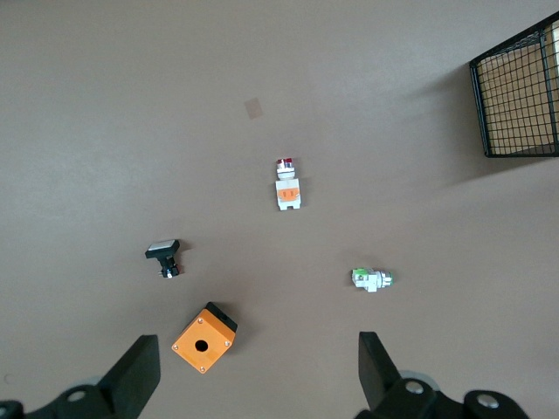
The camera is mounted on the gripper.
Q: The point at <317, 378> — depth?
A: ~631 millimetres.
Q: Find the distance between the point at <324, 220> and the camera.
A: ~580 millimetres.
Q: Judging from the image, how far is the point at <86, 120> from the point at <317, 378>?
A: ~612 millimetres.
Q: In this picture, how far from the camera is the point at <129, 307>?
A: ~615 millimetres.
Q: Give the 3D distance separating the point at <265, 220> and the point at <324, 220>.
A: ~102 millimetres.
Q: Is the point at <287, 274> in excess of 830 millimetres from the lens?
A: No.
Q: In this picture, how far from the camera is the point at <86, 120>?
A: ~560 millimetres.
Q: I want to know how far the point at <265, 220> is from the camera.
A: ~582 millimetres.
